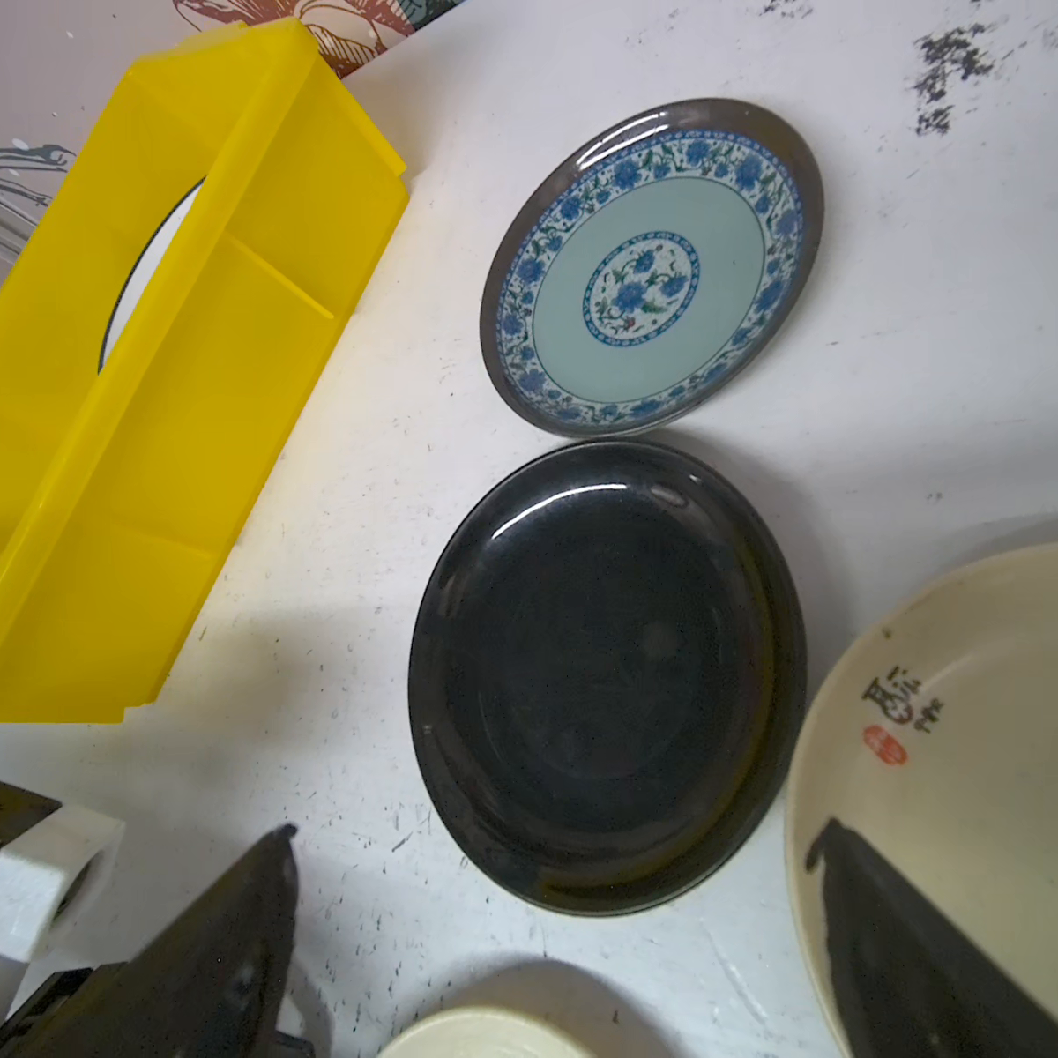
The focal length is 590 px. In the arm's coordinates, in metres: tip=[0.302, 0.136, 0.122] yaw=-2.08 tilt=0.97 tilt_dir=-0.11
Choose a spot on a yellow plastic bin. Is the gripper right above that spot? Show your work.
Yellow plastic bin: pixel (61, 519)
Going straight down, the gripper lands at: (724, 834)
Gap right in the picture ≈ -0.277 m
Gap up in the picture ≈ 0.118 m
Picture right, in the arm's axes = (cos(yaw), sin(yaw)) = (cos(-2.08), sin(-2.08)) = (-0.487, -0.873)
Picture up, in the arm's axes = (-sin(yaw), cos(yaw)) = (0.873, -0.487)
Move = gap right × picture right + gap up × picture up = -0.277 × (-0.487, -0.873) + 0.118 × (0.873, -0.487) = (0.238, 0.184) m
New position = tip + move = (0.302, 0.136) + (0.238, 0.184) = (0.540, 0.320) m
Distance to move = √(0.238² + 0.184²) = 0.301 m
Lined up (within 0.02 m)? 0.301 ≥ 0.02, so no
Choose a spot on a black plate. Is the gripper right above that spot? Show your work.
Black plate: pixel (607, 644)
Going straight down, the gripper lands at: (724, 834)
Gap right in the picture ≈ -0.041 m
Gap up in the picture ≈ 0.057 m
Picture right, in the arm's axes = (cos(yaw), sin(yaw)) = (cos(-2.08), sin(-2.08)) = (-0.487, -0.873)
Picture up, in the arm's axes = (-sin(yaw), cos(yaw)) = (0.873, -0.487)
Move = gap right × picture right + gap up × picture up = -0.041 × (-0.487, -0.873) + 0.057 × (0.873, -0.487) = (0.070, 0.008) m
New position = tip + move = (0.302, 0.136) + (0.070, 0.008) = (0.372, 0.144) m
Distance to move = √(0.070² + 0.008²) = 0.070 m
Lined up (within 0.02 m)? 0.070 ≥ 0.02, so no
